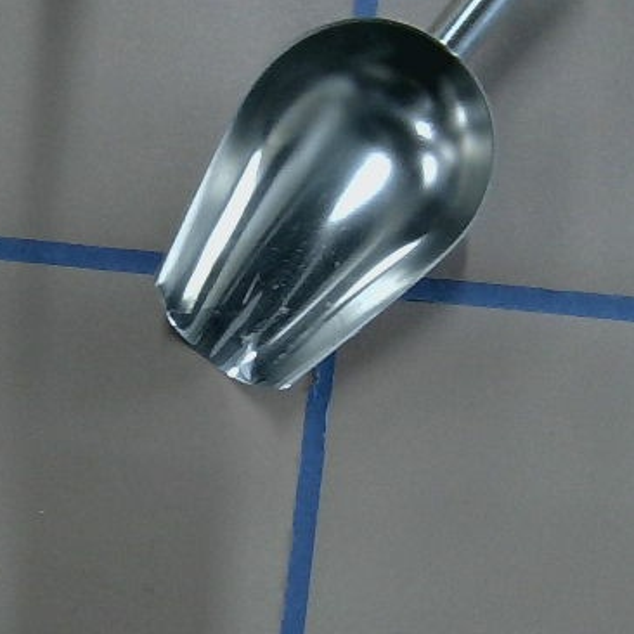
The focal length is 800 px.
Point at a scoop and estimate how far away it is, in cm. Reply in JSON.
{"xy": [347, 175], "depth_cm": 30.9}
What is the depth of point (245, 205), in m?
0.315
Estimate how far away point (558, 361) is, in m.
0.328
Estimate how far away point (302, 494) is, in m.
0.337
